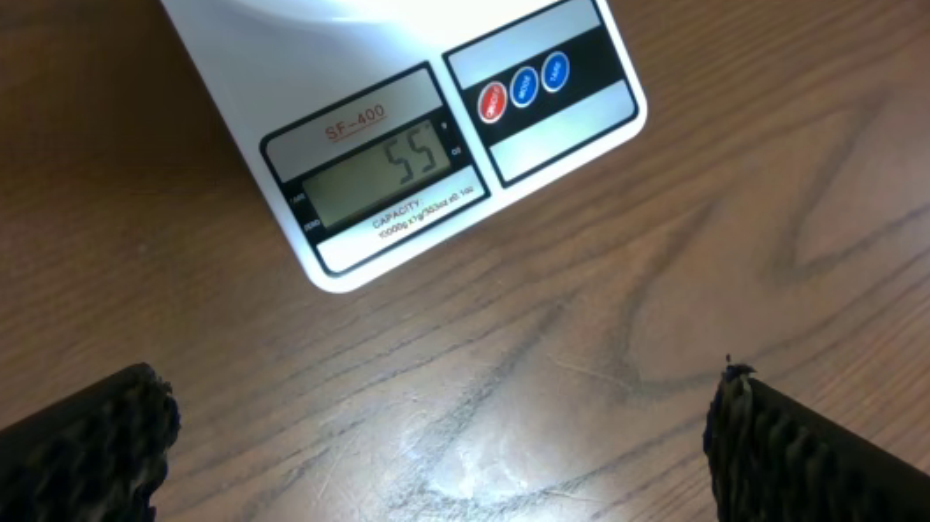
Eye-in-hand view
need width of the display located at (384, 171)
About 1.8 cm across.
